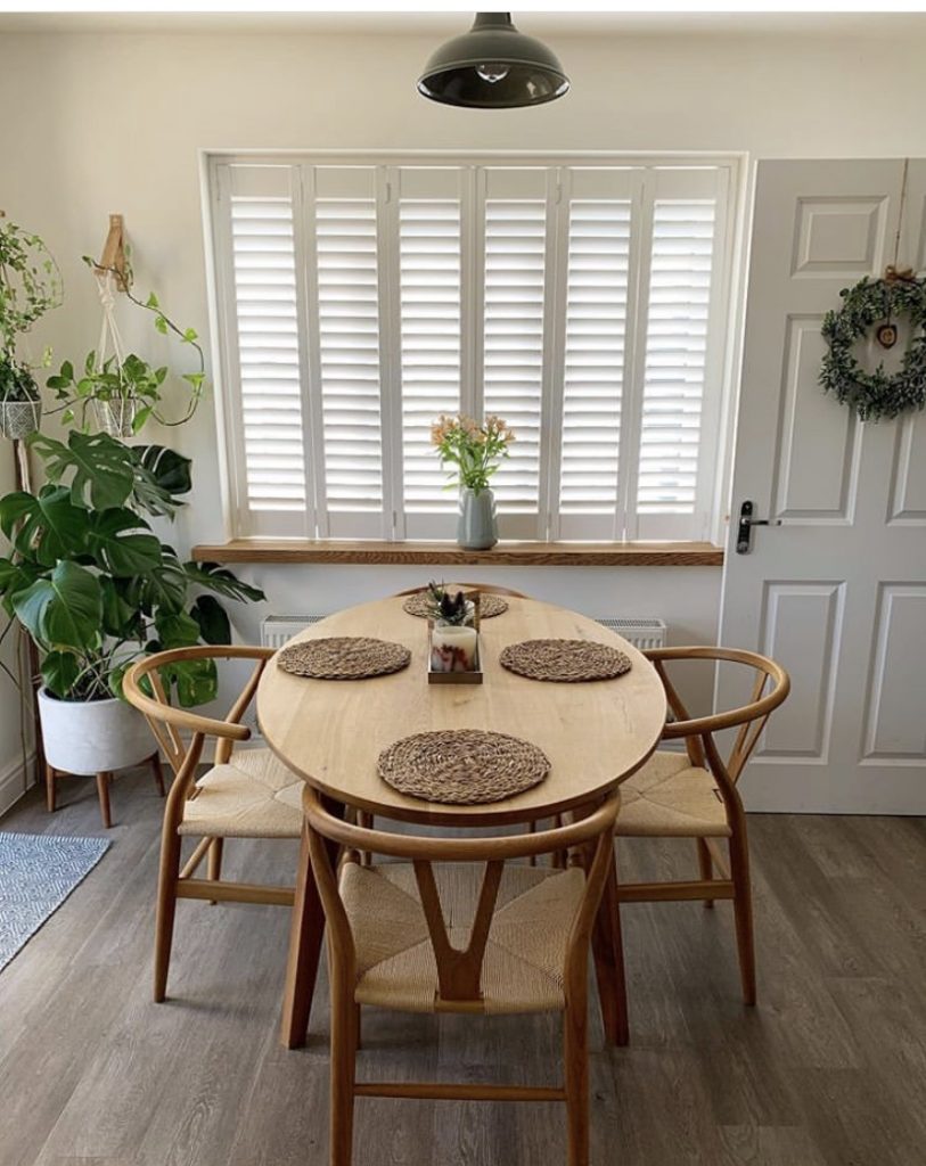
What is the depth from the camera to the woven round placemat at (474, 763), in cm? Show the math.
Edge pixels: (376, 767), (550, 767)
Physical size parallel to the image plane ≈ 31.6 cm
Size in the image = 550 - 376 = 174 px
Focal length ≈ 850 px
Distance from the camera = focal length * physical size / size in the image = 850 * 31.6 / 174 = 154.4 cm
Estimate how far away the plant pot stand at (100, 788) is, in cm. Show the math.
Edge pixels: (46, 800), (166, 786)
Physical size parallel to the image plane ≈ 40.7 cm
Size in the image = sqrt((166 - 46)^2 + (800 - 786)^2) = 121 px
Distance from the camera = focal length * physical size / size in the image = 850 * 40.7 / 121 = 285.9 cm
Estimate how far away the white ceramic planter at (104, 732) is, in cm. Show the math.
Edge pixels: (40, 730), (157, 744)
Physical size parallel to the image plane ≈ 38.1 cm
Size in the image = sqrt((157 - 40)^2 + (744 - 730)^2) = 118 px
Distance from the camera = focal length * physical size / size in the image = 850 * 38.1 / 118 = 274.4 cm
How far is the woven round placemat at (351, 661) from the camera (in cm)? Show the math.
Edge pixels: (276, 658), (411, 658)
Physical size parallel to the image plane ≈ 33.0 cm
Size in the image = 411 - 276 = 135 px
Distance from the camera = focal length * physical size / size in the image = 850 * 33.0 / 135 = 207.8 cm
